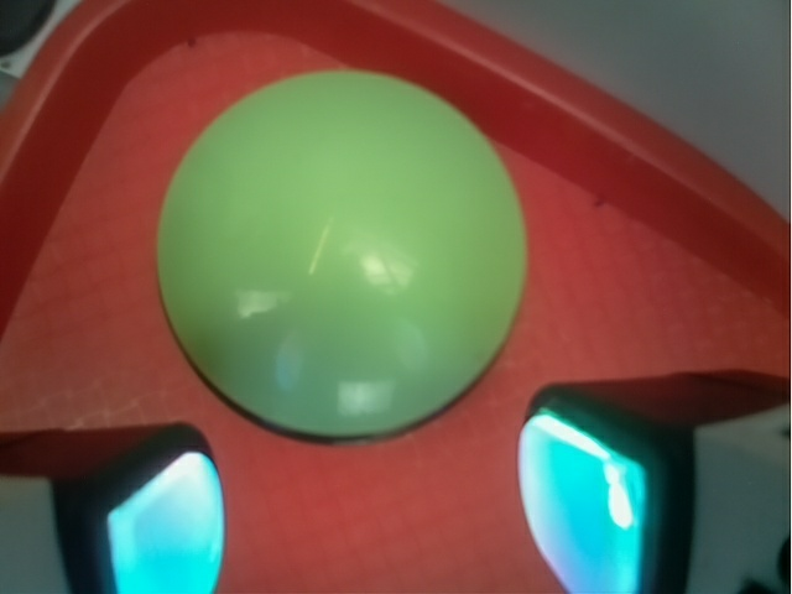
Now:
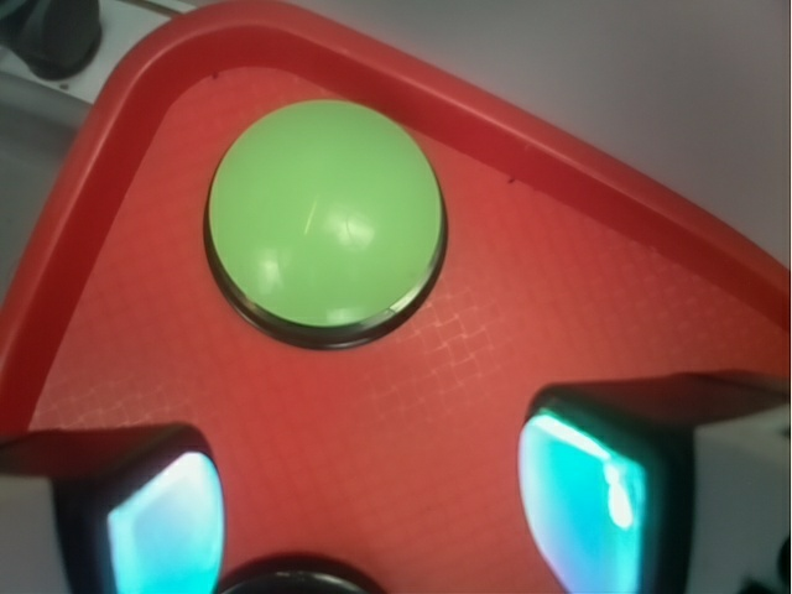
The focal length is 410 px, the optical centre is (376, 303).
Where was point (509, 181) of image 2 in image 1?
[596, 203]
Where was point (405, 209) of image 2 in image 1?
[467, 247]
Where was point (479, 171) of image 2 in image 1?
[555, 187]
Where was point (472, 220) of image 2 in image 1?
[543, 256]
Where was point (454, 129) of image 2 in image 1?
[526, 126]
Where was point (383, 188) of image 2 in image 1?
[433, 211]
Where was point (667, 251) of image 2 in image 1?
[787, 306]
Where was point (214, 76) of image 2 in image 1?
[192, 43]
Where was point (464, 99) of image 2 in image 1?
[545, 84]
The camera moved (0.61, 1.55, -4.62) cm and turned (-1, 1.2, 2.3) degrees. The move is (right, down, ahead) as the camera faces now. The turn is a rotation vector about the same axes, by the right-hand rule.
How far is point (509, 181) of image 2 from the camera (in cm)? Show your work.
Same point in image 1: (596, 203)
Lens distortion: small
Without the rotation = (596, 203) rotated by (1, -1.2, -2.3) degrees = (582, 188)
Parallax in x = 582 − 509 = 73 px
Pixels from centre = 582 − 376 = 206 px
Depth = (focal length × move right − pixels from centre × move ahead) ÷ parallax = (410 × 0.61 − 206 × (-4.62)) ÷ 73 = (250.1 − (-951.72)) ÷ 73 = 1201.82 ÷ 73 = 16.5 cm
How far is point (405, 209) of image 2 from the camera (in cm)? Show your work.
Same point in image 1: (467, 247)
Lens distortion: small
Without the rotation = (467, 247) rotated by (1, -1.2, -2.3) degrees = (456, 237)
Parallax in x = 456 − 405 = 51 px
Pixels from centre = 456 − 376 = 80 px
Depth = (focal length × move right − pixels from centre × move ahead) ÷ parallax = (410 × 0.61 − 80 × (-4.62)) ÷ 51 = (250.1 − (-369.6)) ÷ 51 = 619.7 ÷ 51 = 12.2 cm
